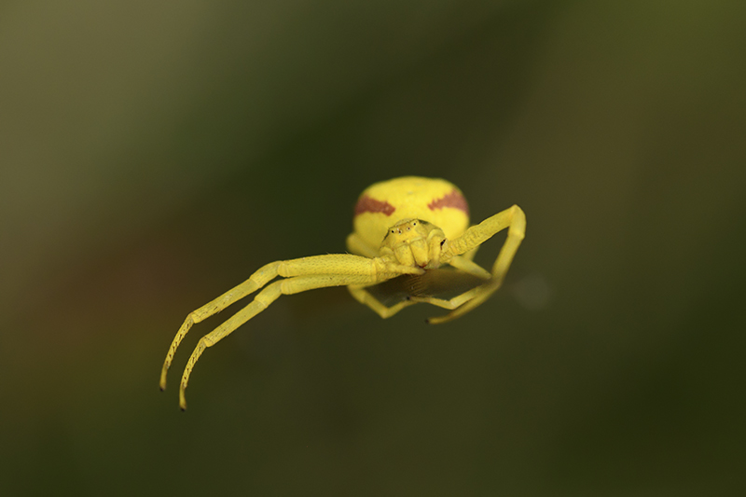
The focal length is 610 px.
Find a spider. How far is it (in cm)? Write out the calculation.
Position in the image: (379, 257)
Opposite edges: (166, 355), (521, 210)
Size in the image = sqrt((521 - 166)^2 + (355 - 210)^2) = 383 px
True size: about 2.0 cm
Distance from the camera = focal length * true size / size in the image = 610 * 2.0 / 383 = 3.2 cm
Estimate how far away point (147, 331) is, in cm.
3.0
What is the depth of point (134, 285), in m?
0.031
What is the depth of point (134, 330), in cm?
3.1
